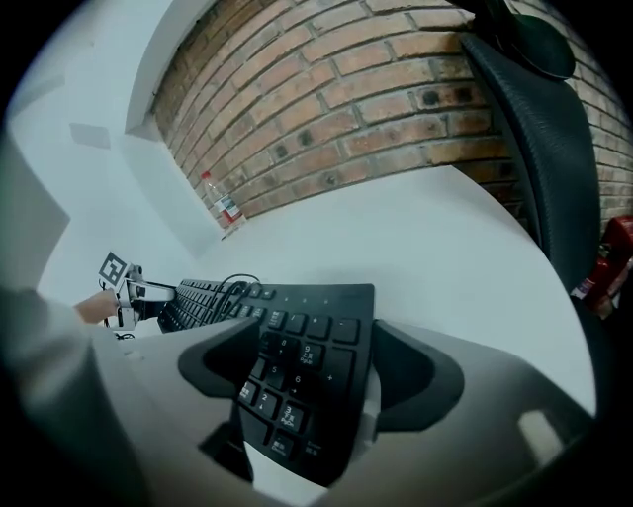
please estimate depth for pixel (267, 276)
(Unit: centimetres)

20.9 centimetres.

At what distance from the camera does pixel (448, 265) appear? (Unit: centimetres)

10.7 centimetres.

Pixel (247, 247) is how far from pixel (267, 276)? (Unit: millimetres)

159 millimetres.

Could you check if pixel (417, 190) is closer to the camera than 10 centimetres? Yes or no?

No.

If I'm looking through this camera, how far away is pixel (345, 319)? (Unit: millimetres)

96 millimetres.

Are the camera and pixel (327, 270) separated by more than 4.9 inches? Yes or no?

Yes.

